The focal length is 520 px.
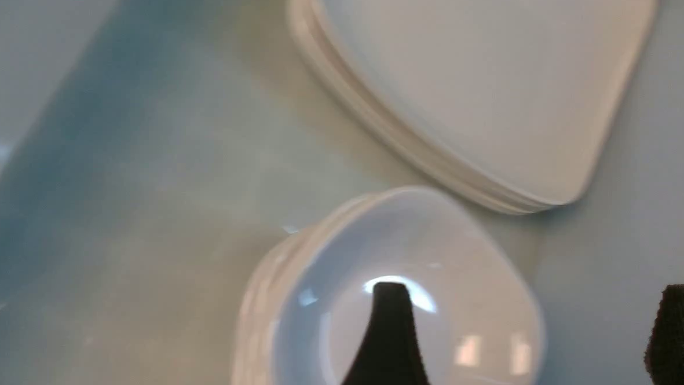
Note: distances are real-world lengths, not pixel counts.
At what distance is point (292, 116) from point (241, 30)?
6.2 centimetres

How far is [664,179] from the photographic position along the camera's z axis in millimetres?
328

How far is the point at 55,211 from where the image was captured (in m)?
0.269

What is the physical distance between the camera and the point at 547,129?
0.355 meters

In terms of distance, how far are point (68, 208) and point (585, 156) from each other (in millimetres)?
318

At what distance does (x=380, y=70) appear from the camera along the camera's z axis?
307 mm

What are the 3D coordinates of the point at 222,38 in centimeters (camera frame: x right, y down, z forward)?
(-7.4, -9.6, 32.5)

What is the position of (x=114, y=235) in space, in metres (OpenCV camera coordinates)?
(-0.121, 0.023, 0.278)

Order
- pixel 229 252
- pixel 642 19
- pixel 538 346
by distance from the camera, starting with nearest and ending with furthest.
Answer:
1. pixel 538 346
2. pixel 229 252
3. pixel 642 19

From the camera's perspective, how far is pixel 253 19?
0.335 m

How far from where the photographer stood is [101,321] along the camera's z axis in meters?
0.268

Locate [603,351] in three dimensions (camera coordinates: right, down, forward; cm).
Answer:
(15.4, 9.3, 31.0)

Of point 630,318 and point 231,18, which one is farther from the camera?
point 231,18

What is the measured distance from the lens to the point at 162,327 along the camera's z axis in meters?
0.278

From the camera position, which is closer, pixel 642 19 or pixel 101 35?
pixel 101 35

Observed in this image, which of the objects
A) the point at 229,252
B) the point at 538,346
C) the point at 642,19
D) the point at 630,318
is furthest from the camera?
the point at 642,19

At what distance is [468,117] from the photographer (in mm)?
329

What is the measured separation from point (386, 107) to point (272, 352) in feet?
0.529

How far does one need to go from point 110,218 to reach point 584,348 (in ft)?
0.942

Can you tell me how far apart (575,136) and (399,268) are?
0.186 metres

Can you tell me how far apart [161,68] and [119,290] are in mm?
128

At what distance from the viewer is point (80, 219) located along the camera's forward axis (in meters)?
0.273
